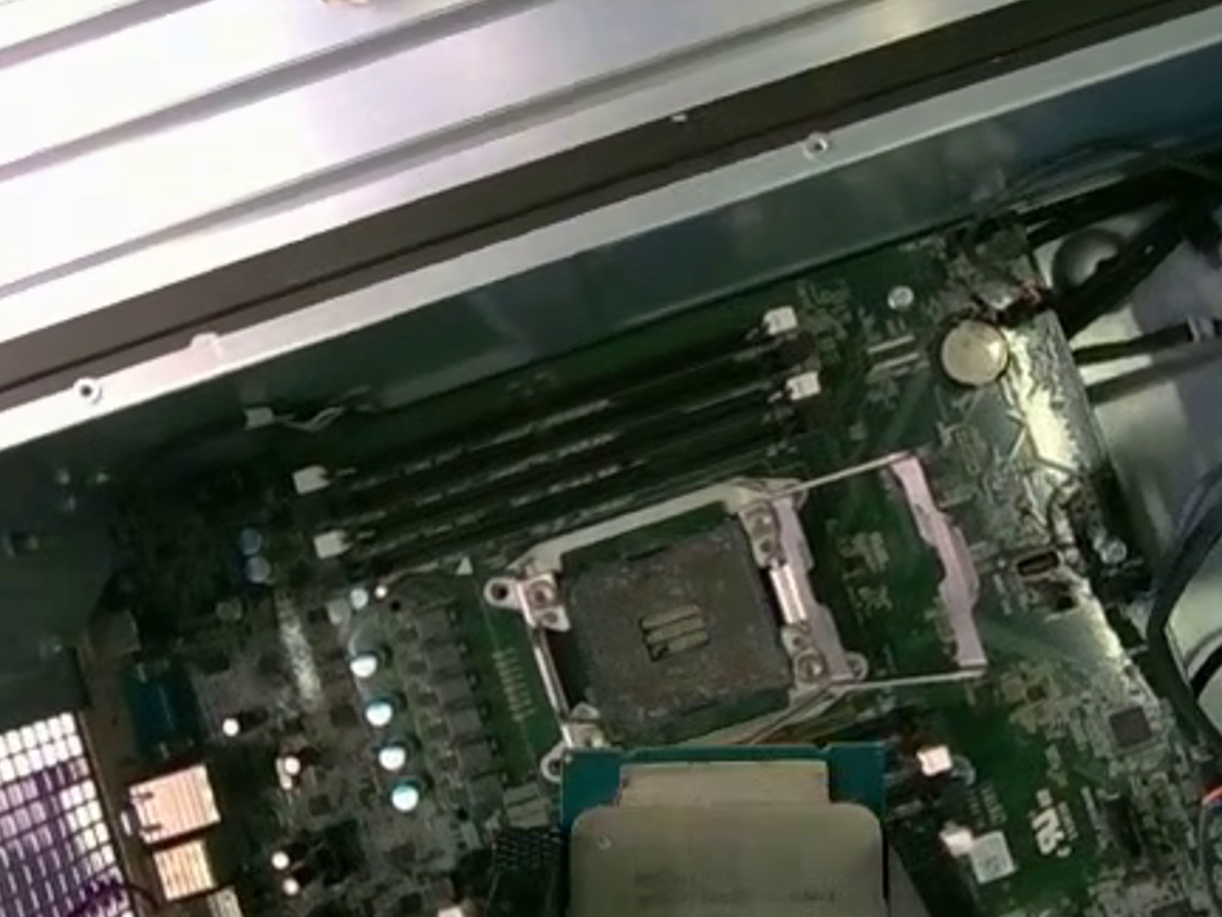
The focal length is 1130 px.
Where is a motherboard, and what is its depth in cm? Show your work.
Location: (807, 508)
Edges: (143, 845), (1104, 605)
Size in pixels = √((1104 - 143)² + (845 - 605)²) = 991 px
Real size ≈ 28.9 cm
Depth = focal length · real size / size in pixels = 1130 · 28.9 / 991 = 33.0 cm
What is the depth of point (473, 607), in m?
0.34
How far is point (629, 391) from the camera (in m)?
0.34
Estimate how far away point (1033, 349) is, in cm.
34.7
